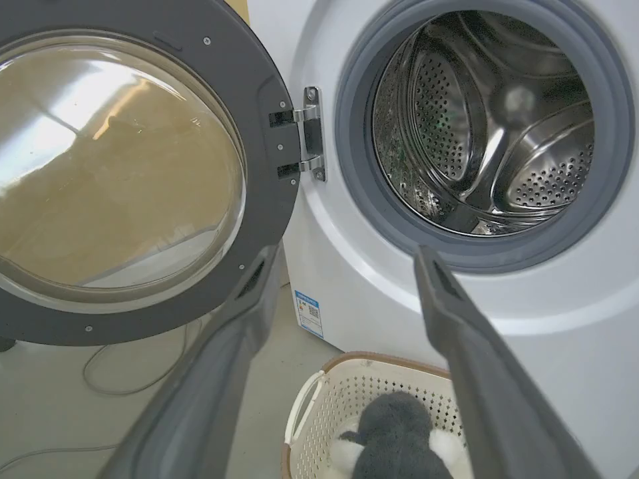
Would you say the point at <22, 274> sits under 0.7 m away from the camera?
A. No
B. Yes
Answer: B. Yes
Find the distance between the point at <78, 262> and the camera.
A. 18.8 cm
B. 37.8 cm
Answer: B. 37.8 cm
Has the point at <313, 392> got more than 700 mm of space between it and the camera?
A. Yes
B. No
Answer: B. No
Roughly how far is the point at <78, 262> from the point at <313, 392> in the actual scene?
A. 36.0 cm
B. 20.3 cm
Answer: A. 36.0 cm
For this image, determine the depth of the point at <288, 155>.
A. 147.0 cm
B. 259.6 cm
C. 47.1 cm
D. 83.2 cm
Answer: C. 47.1 cm
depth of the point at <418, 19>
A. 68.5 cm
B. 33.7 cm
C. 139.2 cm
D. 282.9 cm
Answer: B. 33.7 cm
